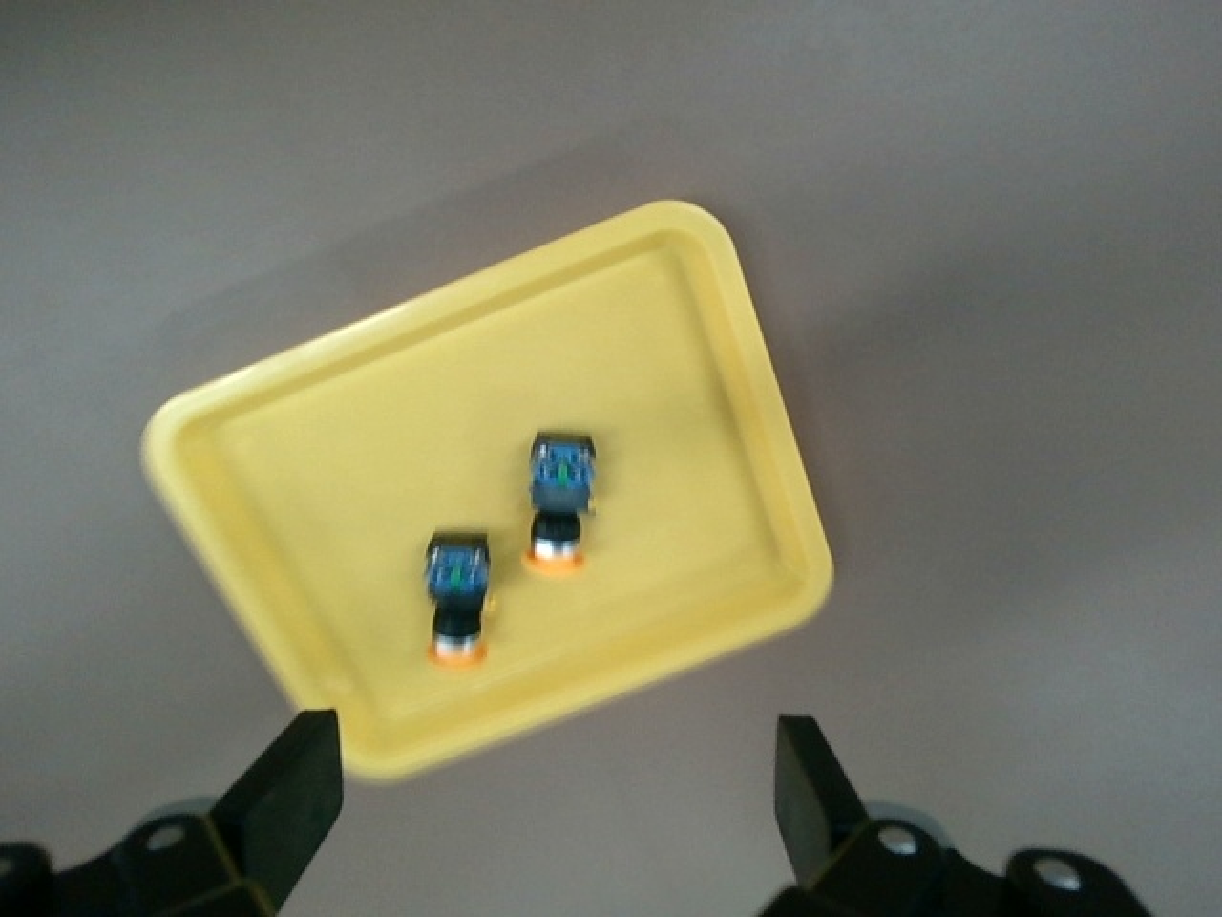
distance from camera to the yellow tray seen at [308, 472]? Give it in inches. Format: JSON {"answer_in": 16.9}
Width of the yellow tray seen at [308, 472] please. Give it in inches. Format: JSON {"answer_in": 13.1}
